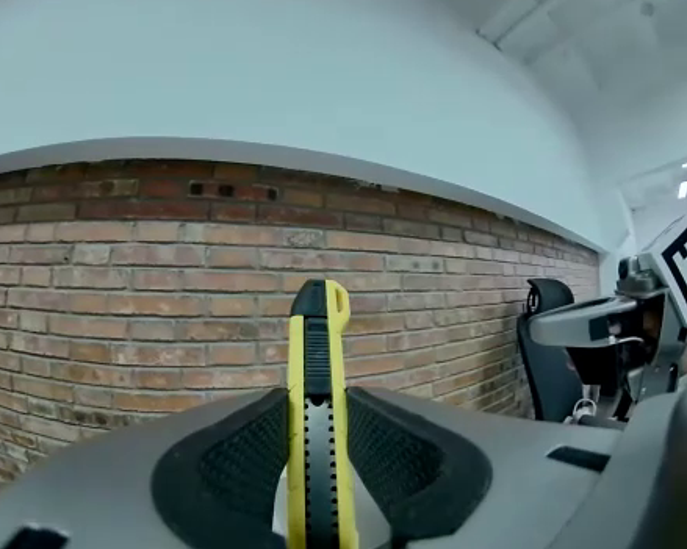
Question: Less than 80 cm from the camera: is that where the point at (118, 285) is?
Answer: yep

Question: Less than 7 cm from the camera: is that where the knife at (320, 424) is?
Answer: nope

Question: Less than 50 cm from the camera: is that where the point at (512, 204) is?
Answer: nope

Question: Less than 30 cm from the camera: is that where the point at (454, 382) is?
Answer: nope

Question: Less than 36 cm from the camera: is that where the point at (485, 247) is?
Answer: nope

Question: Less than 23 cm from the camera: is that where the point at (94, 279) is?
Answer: nope

